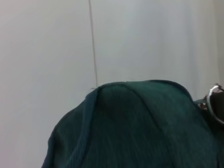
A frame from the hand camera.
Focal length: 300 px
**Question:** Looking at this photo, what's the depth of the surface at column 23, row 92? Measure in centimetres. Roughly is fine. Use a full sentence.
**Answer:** The distance between the lens and the surface at column 23, row 92 is 46 cm.

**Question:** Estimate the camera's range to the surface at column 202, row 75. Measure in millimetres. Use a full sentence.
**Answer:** Measured from the camera, the surface at column 202, row 75 is 1228 mm away.

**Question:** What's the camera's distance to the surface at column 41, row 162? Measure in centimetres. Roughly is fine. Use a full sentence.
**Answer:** The depth of the surface at column 41, row 162 is 48 cm.

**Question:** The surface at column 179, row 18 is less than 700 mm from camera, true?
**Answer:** no

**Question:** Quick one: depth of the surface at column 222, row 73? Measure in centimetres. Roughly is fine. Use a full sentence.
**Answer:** The camera sees the surface at column 222, row 73 at a depth of 150 cm.

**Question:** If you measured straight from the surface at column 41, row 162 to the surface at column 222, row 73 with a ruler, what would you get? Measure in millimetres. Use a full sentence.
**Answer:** The distance of the surface at column 41, row 162 from the surface at column 222, row 73 is about 1235 mm.

